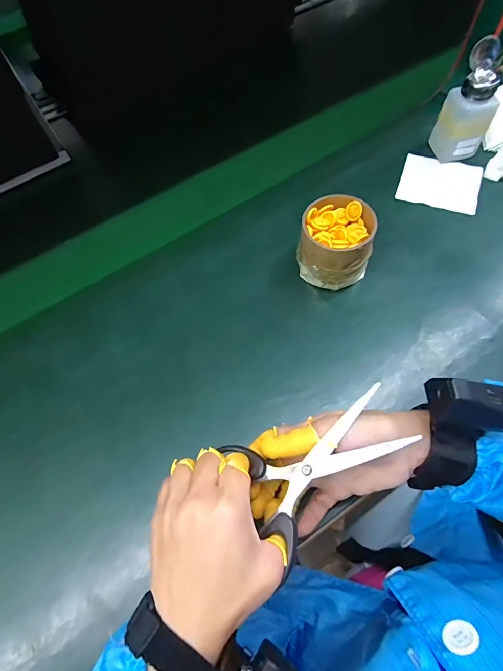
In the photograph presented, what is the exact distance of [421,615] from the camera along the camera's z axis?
0.23 meters

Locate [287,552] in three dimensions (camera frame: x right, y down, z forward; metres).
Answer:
(0.025, 0.150, 0.246)

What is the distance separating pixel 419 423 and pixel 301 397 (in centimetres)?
13.4

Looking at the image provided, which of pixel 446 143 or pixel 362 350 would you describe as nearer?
pixel 362 350

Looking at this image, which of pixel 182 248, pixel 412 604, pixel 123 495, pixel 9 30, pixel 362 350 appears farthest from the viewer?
pixel 9 30

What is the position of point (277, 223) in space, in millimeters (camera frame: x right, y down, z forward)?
(35, -150, 478)

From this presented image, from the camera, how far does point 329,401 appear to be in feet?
1.25

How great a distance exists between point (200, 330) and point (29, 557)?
277 mm

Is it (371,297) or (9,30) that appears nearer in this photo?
(371,297)

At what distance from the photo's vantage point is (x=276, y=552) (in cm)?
24.5

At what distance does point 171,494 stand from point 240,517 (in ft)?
0.19

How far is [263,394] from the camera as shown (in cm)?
38.7

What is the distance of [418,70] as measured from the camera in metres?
0.51

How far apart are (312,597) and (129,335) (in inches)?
14.43

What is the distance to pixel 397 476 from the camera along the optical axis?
272mm

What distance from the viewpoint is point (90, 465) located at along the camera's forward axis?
36.8 cm

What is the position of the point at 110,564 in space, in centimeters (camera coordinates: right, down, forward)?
(-13.0, 21.1, 32.9)

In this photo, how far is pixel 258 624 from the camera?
0.41 meters

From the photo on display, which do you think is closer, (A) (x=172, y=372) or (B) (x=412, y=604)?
(B) (x=412, y=604)

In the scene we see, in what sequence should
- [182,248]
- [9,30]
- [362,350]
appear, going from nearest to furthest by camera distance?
[362,350], [182,248], [9,30]

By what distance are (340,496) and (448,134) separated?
1.580ft

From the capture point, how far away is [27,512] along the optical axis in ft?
1.16

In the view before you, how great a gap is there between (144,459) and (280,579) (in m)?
0.19
